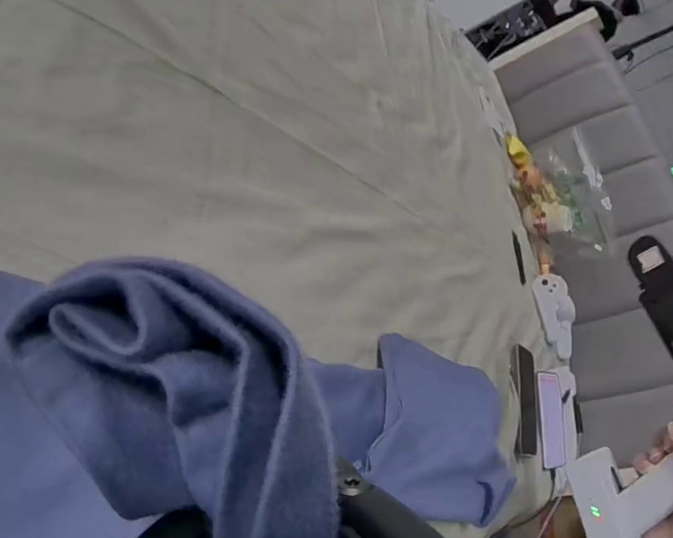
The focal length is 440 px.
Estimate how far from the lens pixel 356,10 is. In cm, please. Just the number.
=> 57.9
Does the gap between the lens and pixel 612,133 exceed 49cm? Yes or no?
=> Yes.
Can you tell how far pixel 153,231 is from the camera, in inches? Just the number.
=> 9.2
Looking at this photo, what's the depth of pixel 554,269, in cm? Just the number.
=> 92.7
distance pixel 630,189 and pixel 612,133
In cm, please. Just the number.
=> 15.4
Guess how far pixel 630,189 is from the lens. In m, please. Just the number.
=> 0.842
